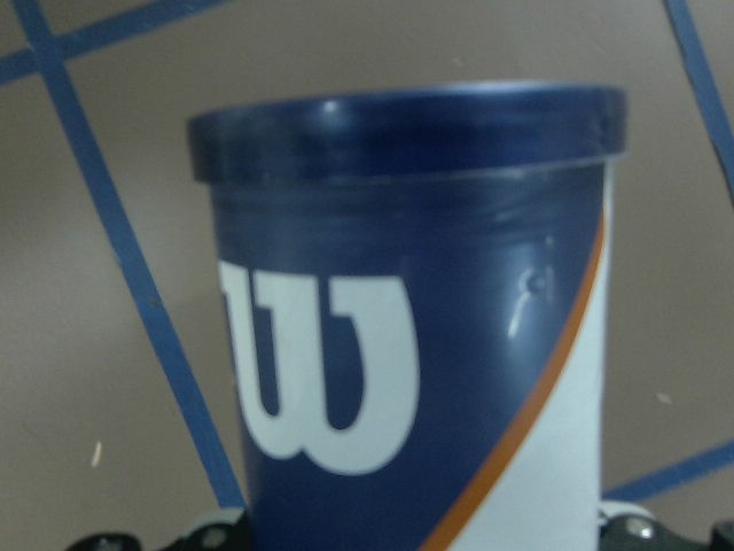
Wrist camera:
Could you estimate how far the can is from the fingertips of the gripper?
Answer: 0.106 m
